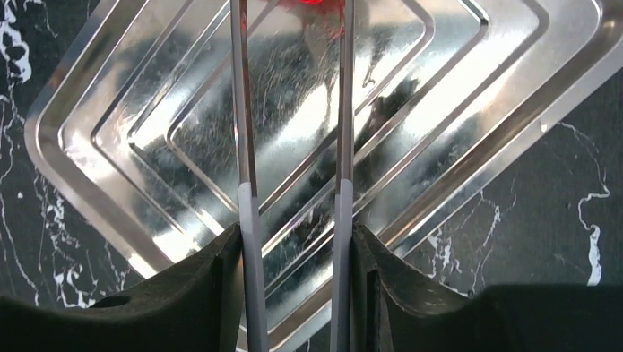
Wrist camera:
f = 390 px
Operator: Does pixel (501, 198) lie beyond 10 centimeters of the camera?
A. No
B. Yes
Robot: B. Yes
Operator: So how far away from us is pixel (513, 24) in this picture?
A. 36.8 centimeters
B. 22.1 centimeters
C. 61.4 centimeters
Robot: B. 22.1 centimeters
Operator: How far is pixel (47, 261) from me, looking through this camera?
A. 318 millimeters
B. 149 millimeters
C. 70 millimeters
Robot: A. 318 millimeters
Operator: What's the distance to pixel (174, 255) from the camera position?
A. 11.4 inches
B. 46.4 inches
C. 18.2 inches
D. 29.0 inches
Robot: A. 11.4 inches
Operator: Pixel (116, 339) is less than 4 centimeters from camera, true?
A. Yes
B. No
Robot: B. No
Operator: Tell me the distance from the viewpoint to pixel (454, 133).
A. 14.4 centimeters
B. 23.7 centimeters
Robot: B. 23.7 centimeters
